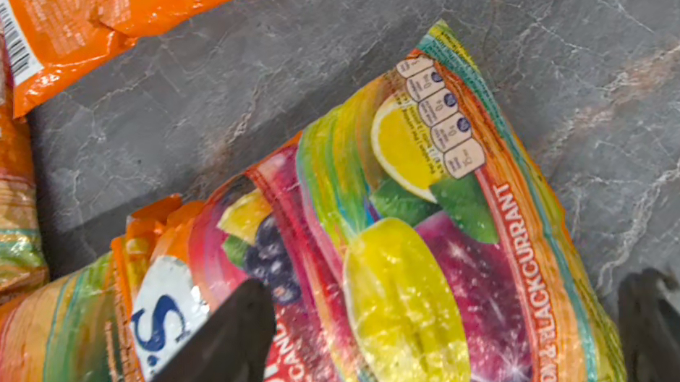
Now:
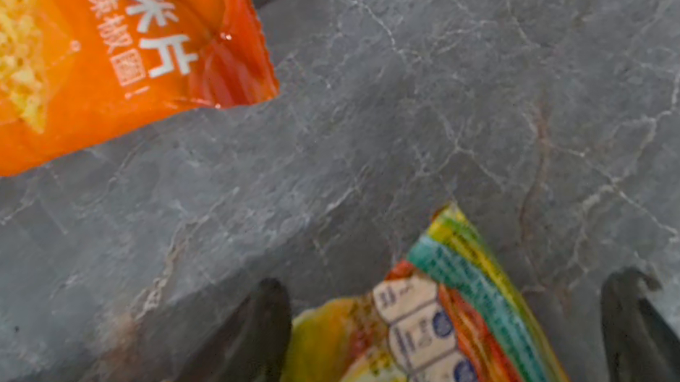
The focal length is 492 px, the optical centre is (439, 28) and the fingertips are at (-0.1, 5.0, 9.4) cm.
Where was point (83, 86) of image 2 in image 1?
out of view
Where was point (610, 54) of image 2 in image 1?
out of view
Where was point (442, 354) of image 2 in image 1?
[437, 90]
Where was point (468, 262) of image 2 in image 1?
[450, 50]
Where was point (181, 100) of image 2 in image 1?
out of view
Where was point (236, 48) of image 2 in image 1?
out of view
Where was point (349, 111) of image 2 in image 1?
out of view
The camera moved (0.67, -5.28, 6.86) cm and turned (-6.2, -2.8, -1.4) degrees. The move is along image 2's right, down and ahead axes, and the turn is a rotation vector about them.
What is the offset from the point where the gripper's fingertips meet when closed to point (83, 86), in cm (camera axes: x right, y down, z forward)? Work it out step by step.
Same point in image 1: out of view, so can't triangulate
Depth by eye ≈ 9.8 cm
Right of the camera = (x − centre x) × depth / focal length = (83 − 439) × 9.8 / 492 = -7.1 cm
Down from the camera = (y − centre y) × depth / focal length = (86 − 28) × 9.8 / 492 = 1.2 cm
From the fingertips = (right, down, depth) − fingertips = (-7.1, 1.2, 9.8) − (-0.1, 5.0, 9.4) = (-7.0, -3.8, 0.4) cm
Would the fingertips close on that exact spot? no
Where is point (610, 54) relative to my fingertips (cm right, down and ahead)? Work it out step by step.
Same point in image 1: out of view, so can't triangulate
Depth by eye ≈ 11.0 cm
Right of the camera = (x − centre x) × depth / focal length = (610 − 439) × 11.0 / 492 = 3.8 cm
Down from the camera = (y − centre y) × depth / focal length = (54 − 28) × 11.0 / 492 = 0.6 cm
From the fingertips = (right, down, depth) − fingertips = (3.8, 0.6, 11.0) − (-0.1, 5.0, 9.4) = (3.9, -4.4, 1.6) cm
Would the fingertips close on that exact spot? no
